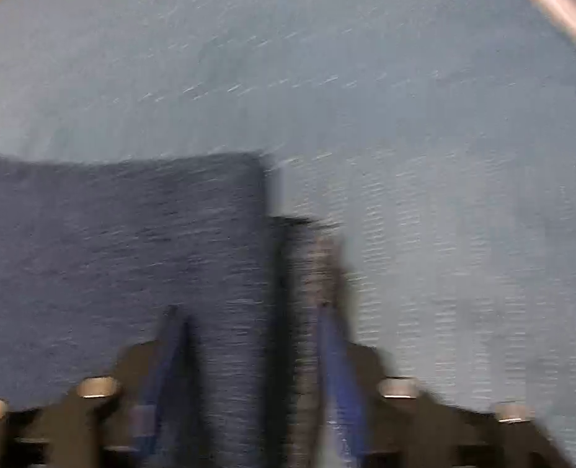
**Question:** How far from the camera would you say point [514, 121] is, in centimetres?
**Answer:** Looks like 19.2 cm.

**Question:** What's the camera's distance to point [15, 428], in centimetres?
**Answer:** Roughly 5.8 cm from the viewpoint.

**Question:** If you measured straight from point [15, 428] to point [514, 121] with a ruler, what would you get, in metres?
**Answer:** The distance is about 0.256 m.

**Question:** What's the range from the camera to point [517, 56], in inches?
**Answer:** Estimated at 8.6 in.

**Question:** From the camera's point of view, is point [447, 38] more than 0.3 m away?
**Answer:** No

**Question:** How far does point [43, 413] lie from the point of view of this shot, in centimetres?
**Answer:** 6.3 cm, roughly.

